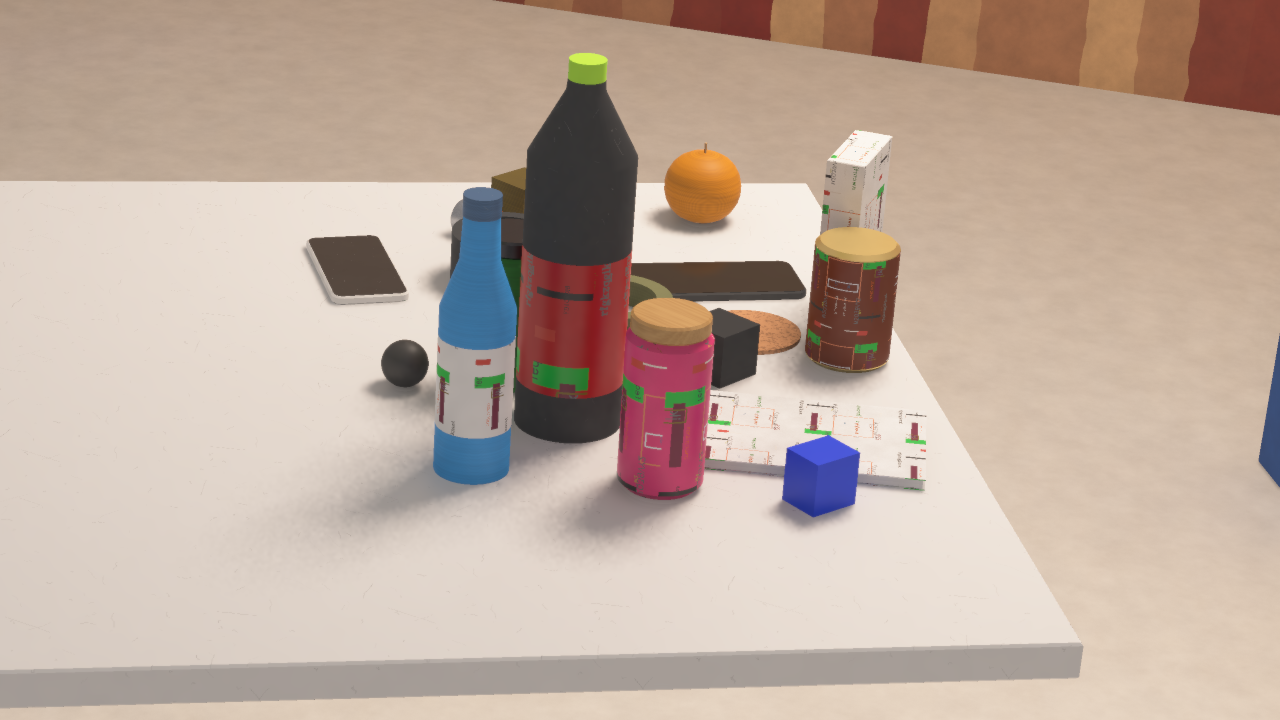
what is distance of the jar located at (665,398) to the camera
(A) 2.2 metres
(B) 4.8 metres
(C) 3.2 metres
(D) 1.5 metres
(A)
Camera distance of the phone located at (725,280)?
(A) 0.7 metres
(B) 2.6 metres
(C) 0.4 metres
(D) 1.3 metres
(B)
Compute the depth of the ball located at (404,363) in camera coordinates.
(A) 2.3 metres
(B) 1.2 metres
(A)
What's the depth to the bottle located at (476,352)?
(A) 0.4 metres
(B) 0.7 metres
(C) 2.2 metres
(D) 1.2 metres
(C)
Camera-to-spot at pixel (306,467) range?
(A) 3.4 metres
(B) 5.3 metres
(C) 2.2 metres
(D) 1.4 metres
(C)
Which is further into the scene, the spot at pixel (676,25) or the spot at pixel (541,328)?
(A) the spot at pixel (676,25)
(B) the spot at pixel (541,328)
(A)
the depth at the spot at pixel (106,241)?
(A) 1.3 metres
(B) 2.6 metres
(B)
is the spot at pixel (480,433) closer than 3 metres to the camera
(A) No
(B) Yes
(B)
